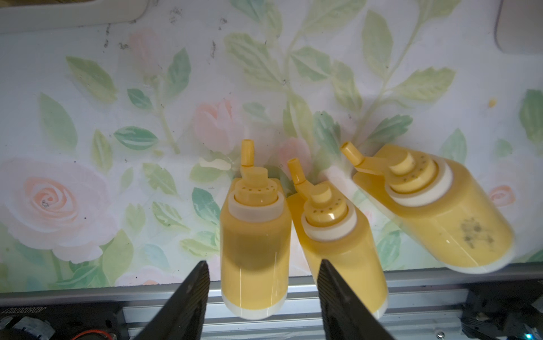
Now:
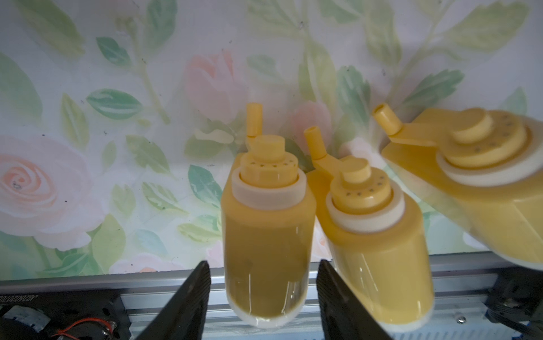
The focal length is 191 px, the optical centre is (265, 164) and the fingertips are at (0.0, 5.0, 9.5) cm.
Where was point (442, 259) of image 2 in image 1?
[416, 274]
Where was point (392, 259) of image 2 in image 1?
[347, 260]
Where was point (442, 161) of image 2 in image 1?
[387, 187]
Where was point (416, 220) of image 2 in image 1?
[364, 230]
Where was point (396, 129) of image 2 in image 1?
[359, 161]
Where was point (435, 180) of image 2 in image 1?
[386, 202]
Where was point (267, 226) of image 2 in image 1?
[254, 234]
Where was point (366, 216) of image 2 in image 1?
[327, 227]
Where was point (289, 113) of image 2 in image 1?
[276, 147]
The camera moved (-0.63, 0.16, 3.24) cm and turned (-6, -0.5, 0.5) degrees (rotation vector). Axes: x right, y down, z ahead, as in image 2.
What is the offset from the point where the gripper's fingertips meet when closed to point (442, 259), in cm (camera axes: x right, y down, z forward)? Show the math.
Same point in image 1: (416, 274)
Lens distortion: small
With the camera's turn undone = (416, 274) rotated by (6, 0.5, -0.5) degrees = (412, 248)
Disparity in x = 412 − 442 = -30 px
Pixels from centre = 412 − 265 = 147 px
Depth = (focal length × move right − pixels from centre × move ahead) ÷ disparity = (191 × (-0.63) − 147 × 3.24) ÷ (-30) = (-120.33 − 476.28) ÷ (-30) = -596.61 ÷ (-30) = 19.9 cm
Right of the camera ≈ 18.5 cm
Down from the camera ≈ 9.2 cm
From the fingertips = (right, down, depth) − fingertips = (18.5, 9.2, 19.9) − (0.0, 5.0, 9.5) = (18.5, 4.2, 10.4) cm
Between the fingers? no
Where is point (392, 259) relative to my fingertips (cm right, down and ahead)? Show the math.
Same point in image 1: (347, 260)
Lens distortion: small
With the camera's turn undone = (347, 260) rotated by (6, 0.5, -0.5) degrees = (346, 236)
Disparity in x = 346 − 392 = -46 px
Pixels from centre = 346 − 265 = 81 px
Depth = (focal length × move right − pixels from centre × move ahead) ÷ disparity = (191 × (-0.63) − 81 × 3.24) ÷ (-46) = (-120.33 − 262.44) ÷ (-46) = -382.77 ÷ (-46) = 8.3 cm
Right of the camera ≈ 5.5 cm
Down from the camera ≈ 3.9 cm
From the fingertips = (right, down, depth) − fingertips = (5.5, 3.9, 8.3) − (0.0, 5.0, 9.5) = (5.5, -1.1, -1.2) cm
Between the fingers? no
